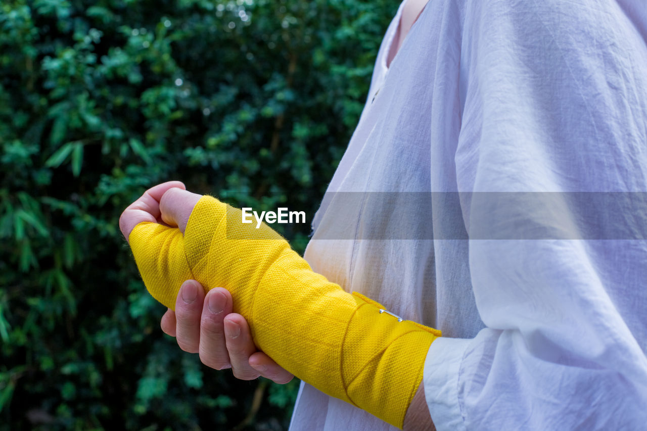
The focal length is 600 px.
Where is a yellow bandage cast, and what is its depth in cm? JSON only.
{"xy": [289, 307], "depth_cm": 46.2}
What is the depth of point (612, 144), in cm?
38.3
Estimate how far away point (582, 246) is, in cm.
37.8
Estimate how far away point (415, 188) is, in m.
0.481
